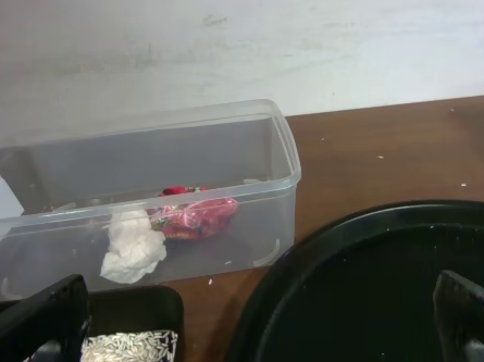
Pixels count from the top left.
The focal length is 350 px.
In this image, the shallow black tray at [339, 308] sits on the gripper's right.
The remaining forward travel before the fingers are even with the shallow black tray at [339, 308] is 12.8 centimeters.
